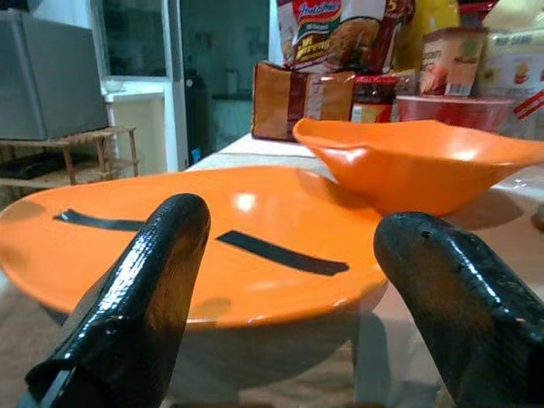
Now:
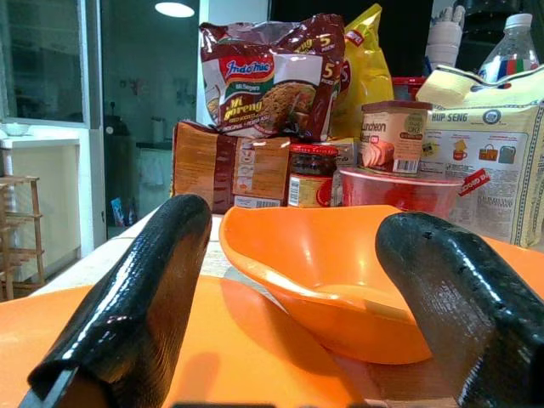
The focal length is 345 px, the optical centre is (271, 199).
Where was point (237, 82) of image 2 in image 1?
[308, 23]
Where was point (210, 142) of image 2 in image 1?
[284, 79]
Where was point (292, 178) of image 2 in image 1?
[355, 107]
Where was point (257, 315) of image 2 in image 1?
[320, 187]
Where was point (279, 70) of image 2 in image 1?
[345, 8]
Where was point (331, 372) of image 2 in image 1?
[367, 210]
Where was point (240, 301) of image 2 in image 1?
[308, 180]
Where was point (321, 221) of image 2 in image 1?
[374, 132]
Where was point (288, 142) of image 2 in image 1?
[353, 75]
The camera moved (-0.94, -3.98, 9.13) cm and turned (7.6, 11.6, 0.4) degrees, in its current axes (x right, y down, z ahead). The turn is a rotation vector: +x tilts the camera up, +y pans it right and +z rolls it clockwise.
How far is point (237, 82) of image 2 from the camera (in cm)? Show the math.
Same point in image 1: (308, 23)
Lens distortion: small
With the camera's turn undone = (308, 23) rotated by (-7.6, -11.6, -0.4) degrees = (237, 78)
Shift in y = 78 - 82 = -4 px, too small to triangulate
Depth by eye ≈ 45.8 cm
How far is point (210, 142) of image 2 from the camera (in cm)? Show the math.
Same point in image 1: (284, 79)
Lens distortion: small
With the camera's turn undone = (284, 79) rotated by (-7.6, -11.6, -0.4) degrees = (214, 127)
Shift in y = 127 - 142 = -15 px
Pixels from centre = 127 - 199 = -72 px
Depth = (focal length * move down - pixels from centre * move ahead) / shift = (345 * (-3.98) - (-72) * 9.13) / (-15) = (-1373.1 - (-657.36)) / (-15) = -715.74 / (-15) = 47.7 cm
